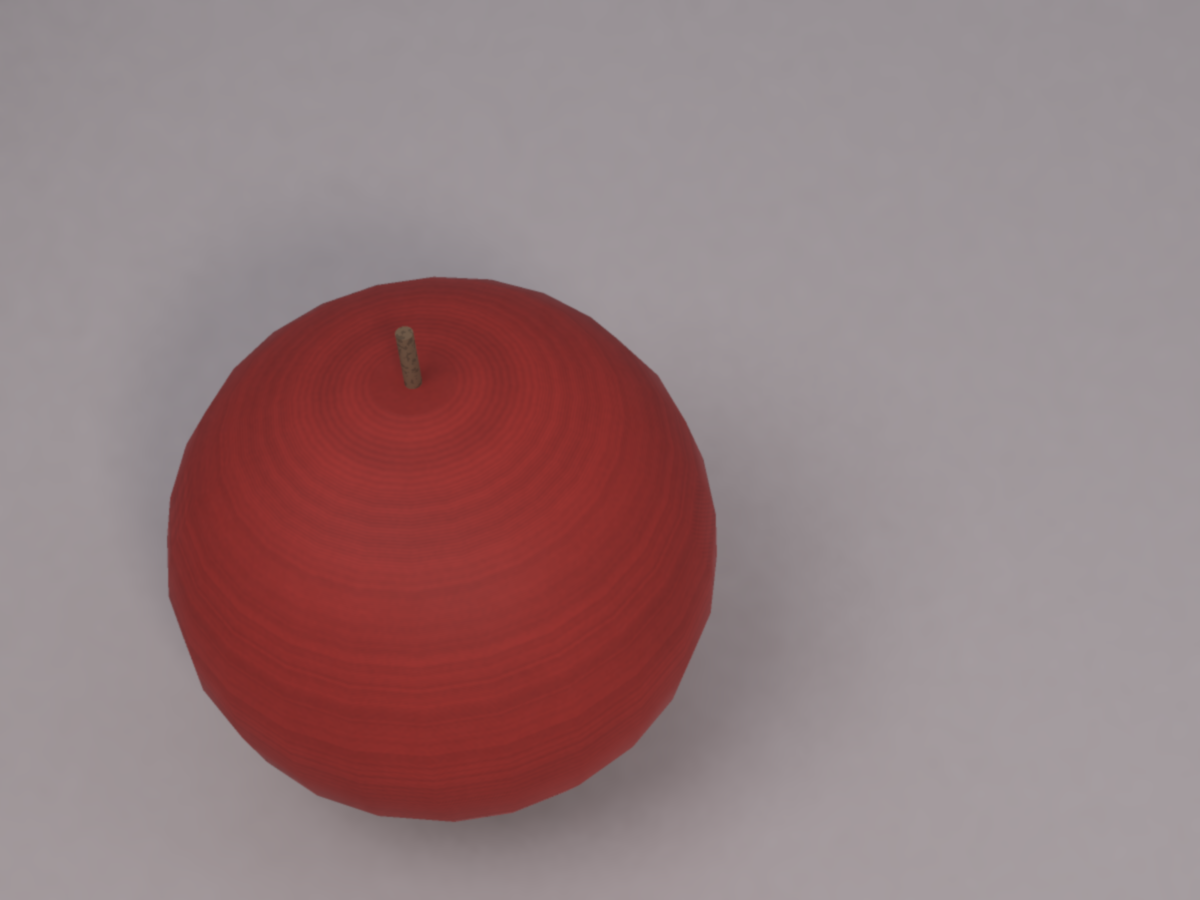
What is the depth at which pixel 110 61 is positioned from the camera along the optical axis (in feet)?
1.57

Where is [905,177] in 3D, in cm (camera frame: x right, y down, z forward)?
(6.0, -5.4, 44.1)

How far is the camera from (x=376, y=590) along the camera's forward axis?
0.991 feet

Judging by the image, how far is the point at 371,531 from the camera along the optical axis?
0.30 m

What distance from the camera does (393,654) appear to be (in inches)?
11.94

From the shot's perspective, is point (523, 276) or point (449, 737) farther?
point (523, 276)

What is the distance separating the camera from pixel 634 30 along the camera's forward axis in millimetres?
474

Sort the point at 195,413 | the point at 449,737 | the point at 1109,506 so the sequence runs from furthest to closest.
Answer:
the point at 195,413
the point at 1109,506
the point at 449,737

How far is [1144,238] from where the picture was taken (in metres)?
0.43

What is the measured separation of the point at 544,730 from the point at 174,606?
2.36 inches

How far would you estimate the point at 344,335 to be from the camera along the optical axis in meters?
0.32

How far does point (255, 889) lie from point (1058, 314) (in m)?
0.18

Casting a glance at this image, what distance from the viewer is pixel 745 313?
0.42 m

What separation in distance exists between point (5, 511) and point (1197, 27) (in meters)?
0.26

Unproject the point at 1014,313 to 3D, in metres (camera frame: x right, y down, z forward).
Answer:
(0.077, -0.025, 0.417)

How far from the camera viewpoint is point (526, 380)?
31.4 cm

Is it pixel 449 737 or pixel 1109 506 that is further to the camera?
pixel 1109 506

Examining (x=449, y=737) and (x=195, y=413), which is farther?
(x=195, y=413)

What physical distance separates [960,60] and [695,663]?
15.8 centimetres

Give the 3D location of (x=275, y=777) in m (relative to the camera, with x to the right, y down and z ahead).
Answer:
(-0.052, 0.053, 0.363)

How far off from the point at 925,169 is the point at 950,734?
0.13m

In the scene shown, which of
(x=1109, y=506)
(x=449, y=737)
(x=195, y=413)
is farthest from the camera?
(x=195, y=413)

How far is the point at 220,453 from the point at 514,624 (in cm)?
5.1
